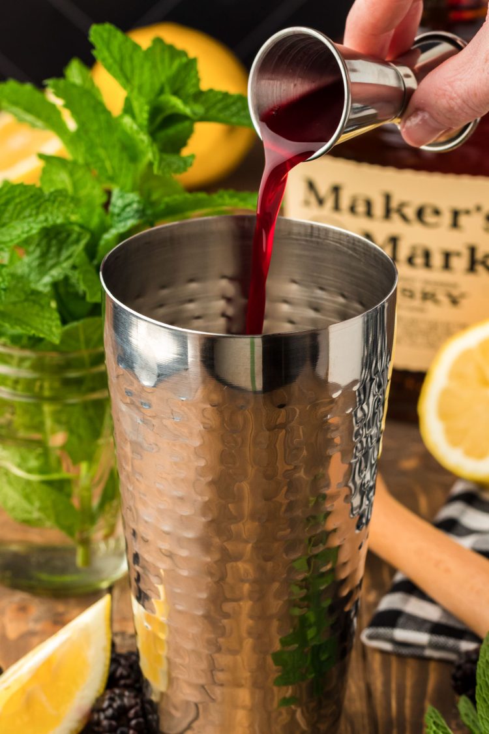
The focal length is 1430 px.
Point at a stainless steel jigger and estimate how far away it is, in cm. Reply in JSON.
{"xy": [355, 75], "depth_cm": 39.5}
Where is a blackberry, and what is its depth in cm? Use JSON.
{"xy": [465, 674], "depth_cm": 45.5}
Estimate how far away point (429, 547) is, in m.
0.485
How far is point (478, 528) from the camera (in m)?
0.526
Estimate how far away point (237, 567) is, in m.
0.393
